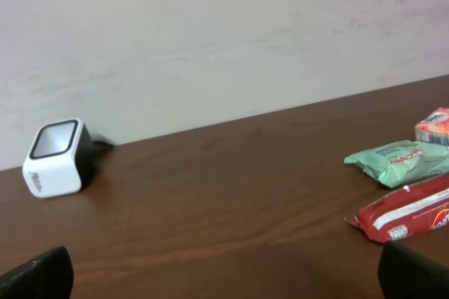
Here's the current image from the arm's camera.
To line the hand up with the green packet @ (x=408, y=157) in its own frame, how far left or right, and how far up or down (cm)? Right by 22 cm; down by 7 cm
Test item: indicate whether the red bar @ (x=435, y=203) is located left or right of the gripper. Right
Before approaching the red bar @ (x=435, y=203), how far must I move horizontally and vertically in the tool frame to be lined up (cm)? Right by 21 cm; down by 9 cm
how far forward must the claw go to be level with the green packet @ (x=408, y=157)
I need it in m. 0.25 m
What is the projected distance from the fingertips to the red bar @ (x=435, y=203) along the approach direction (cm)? 18 cm
